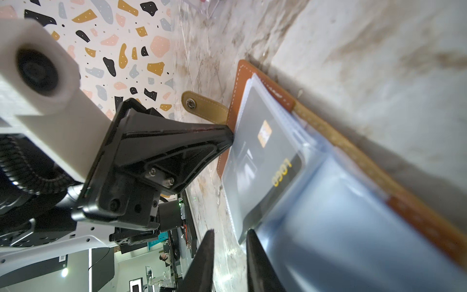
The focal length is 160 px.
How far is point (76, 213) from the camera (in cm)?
10.4
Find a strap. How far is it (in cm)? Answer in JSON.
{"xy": [198, 104], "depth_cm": 13.3}
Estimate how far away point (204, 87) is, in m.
0.208
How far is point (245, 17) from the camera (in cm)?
10.8
